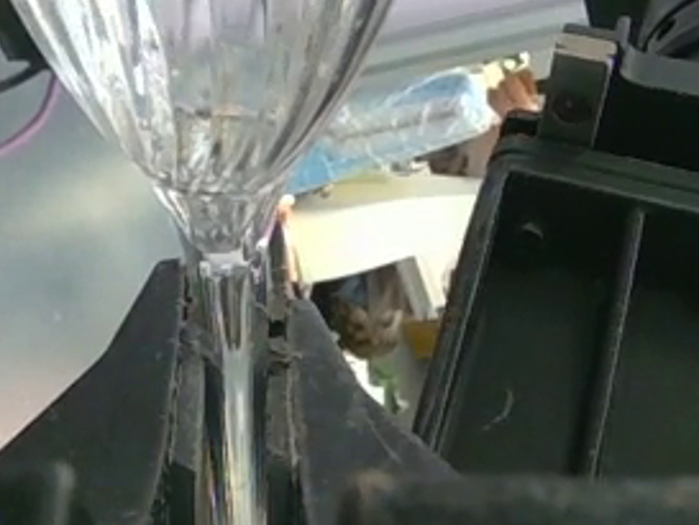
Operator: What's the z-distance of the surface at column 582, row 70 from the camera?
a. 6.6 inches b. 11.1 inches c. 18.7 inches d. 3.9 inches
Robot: a
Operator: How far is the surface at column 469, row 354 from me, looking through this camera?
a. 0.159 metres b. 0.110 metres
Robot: a
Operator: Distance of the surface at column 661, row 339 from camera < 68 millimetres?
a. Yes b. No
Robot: b
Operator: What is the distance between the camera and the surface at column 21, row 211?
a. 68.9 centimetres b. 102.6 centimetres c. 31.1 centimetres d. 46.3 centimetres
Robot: a
